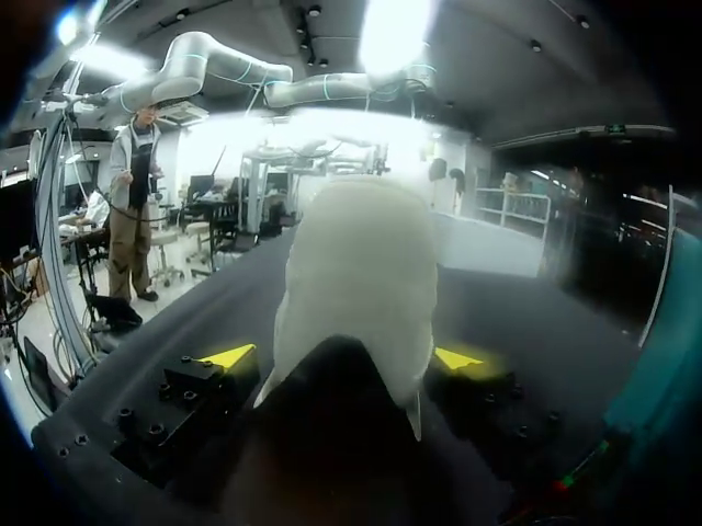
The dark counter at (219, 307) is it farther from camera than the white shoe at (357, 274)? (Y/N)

Y

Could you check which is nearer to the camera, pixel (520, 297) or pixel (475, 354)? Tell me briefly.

The nearer one is pixel (475, 354).

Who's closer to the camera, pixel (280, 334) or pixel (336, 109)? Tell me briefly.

pixel (280, 334)

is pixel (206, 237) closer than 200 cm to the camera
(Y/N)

N

